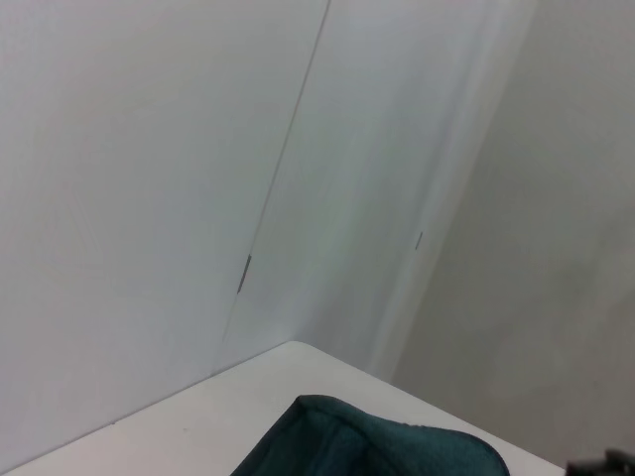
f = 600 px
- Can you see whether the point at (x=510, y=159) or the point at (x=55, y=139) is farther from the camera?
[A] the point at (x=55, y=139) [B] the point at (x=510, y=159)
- [B] the point at (x=510, y=159)
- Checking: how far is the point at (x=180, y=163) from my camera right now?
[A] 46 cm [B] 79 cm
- [A] 46 cm
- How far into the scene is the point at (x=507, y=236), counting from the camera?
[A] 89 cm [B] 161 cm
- [B] 161 cm
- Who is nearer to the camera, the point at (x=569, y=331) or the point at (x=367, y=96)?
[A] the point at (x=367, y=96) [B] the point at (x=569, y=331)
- [A] the point at (x=367, y=96)
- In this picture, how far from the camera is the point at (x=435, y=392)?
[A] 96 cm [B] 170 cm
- [B] 170 cm
